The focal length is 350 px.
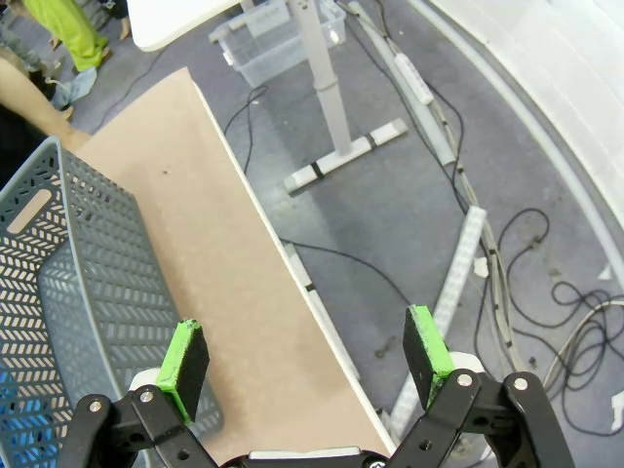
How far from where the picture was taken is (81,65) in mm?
1703

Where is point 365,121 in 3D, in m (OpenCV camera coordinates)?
(0.205, -0.476, 1.306)

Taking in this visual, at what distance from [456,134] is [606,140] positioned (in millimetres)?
578

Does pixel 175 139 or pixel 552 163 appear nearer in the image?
pixel 175 139

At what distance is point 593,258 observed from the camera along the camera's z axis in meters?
1.01

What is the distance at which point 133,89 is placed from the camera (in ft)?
5.38

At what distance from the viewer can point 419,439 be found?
0.07 meters

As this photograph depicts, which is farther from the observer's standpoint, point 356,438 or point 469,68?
point 469,68

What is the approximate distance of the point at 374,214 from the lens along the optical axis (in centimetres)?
122.0

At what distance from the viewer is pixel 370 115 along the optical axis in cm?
130.7

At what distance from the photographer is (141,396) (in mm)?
86

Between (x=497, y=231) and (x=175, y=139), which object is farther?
(x=497, y=231)

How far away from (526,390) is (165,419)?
3.85 inches

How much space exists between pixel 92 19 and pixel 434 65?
7.252ft

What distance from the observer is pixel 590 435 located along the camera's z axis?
2.833 feet

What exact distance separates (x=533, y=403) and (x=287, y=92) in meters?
1.51

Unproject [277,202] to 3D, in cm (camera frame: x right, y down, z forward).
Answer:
(-12.9, -15.7, 130.8)

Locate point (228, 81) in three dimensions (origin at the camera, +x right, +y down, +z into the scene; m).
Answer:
(-0.387, -0.755, 1.492)

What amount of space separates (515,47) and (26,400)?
1.60m

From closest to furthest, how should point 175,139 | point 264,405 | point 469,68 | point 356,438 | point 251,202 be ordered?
point 356,438
point 264,405
point 251,202
point 175,139
point 469,68

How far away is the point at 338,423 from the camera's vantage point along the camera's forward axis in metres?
0.26

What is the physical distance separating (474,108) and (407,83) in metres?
0.29

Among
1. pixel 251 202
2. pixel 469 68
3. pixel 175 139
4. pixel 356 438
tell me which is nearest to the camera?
pixel 356 438
